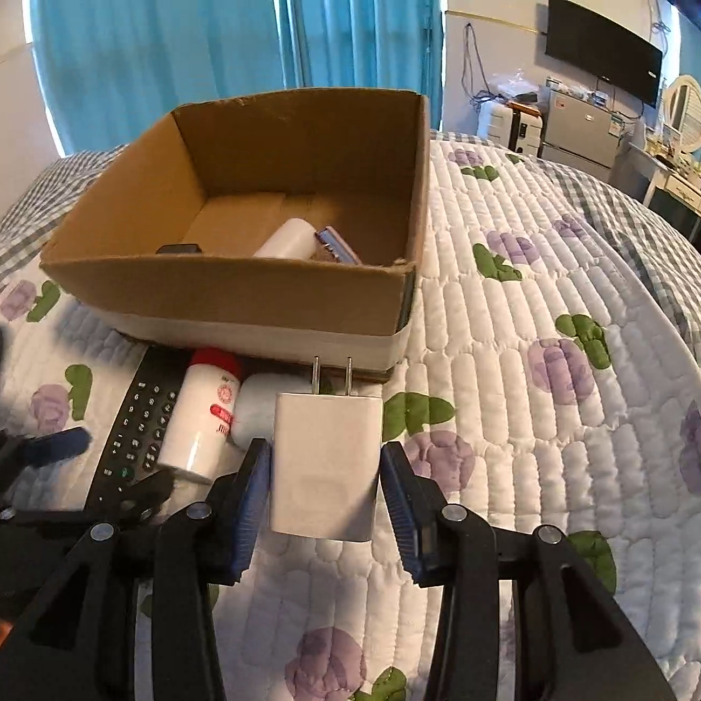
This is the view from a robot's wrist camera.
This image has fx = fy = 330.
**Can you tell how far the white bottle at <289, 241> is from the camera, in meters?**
~0.219 meters

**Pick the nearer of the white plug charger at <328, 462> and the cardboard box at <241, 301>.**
the white plug charger

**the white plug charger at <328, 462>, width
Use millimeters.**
~36 millimeters

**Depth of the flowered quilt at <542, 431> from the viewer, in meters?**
~0.147 meters

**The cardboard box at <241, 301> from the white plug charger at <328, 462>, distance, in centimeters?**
~7.6 centimeters

